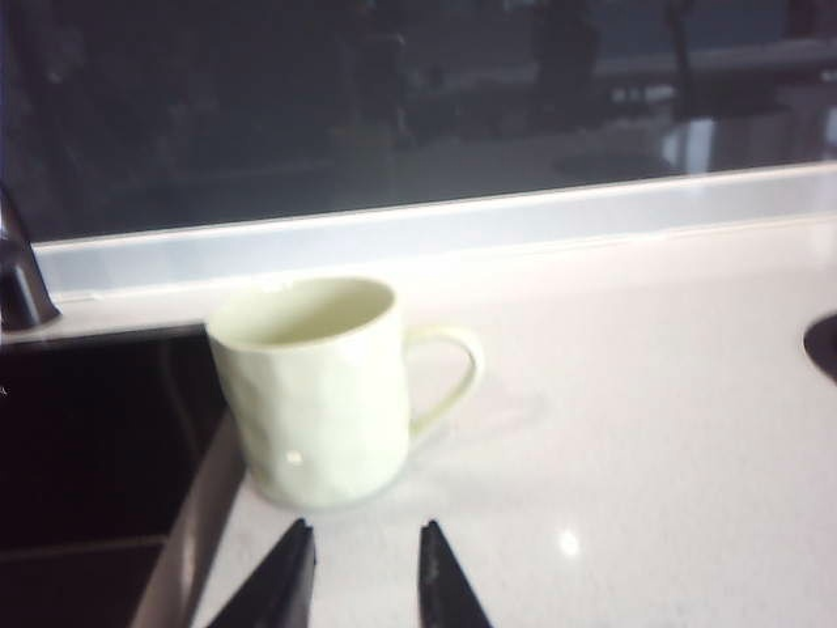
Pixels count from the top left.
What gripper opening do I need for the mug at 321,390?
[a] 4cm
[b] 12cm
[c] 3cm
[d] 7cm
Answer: b
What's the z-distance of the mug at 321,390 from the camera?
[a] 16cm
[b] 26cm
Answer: b
